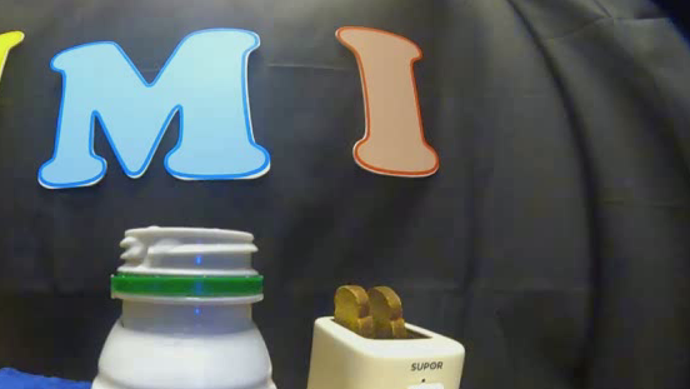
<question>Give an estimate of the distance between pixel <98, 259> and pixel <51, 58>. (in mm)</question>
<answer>418 millimetres</answer>
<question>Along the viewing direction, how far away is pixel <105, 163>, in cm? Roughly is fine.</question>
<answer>50 centimetres</answer>
